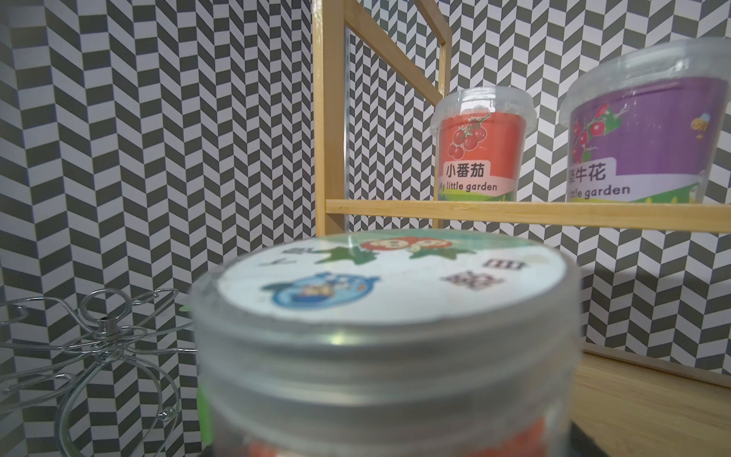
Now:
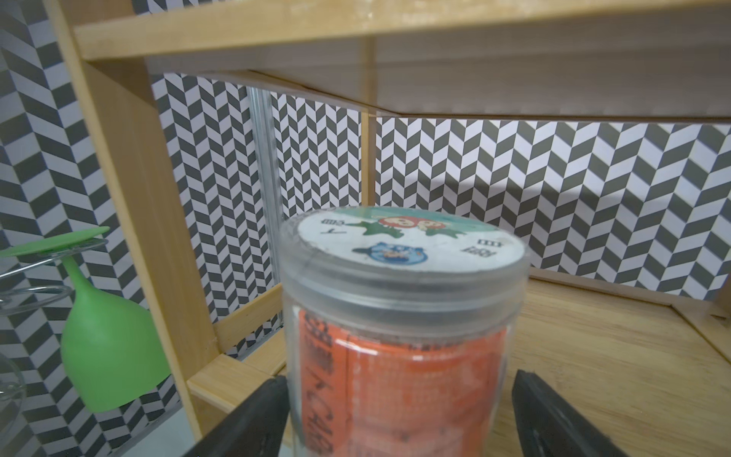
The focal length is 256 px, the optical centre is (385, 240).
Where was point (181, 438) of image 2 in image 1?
out of view
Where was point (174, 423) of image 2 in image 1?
out of view
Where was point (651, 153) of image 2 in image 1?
[702, 241]
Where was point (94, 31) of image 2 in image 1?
[337, 201]
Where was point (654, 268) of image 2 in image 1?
out of view
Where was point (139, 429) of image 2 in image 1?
out of view
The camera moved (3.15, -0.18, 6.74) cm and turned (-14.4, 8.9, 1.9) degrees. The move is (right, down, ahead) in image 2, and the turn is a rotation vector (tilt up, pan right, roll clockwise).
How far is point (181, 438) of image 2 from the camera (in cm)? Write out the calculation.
Same point in image 1: out of view, so can't triangulate
Depth ≈ 38.8 cm
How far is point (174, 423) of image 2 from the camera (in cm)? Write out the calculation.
Same point in image 1: out of view, so can't triangulate
Depth ≈ 40.7 cm
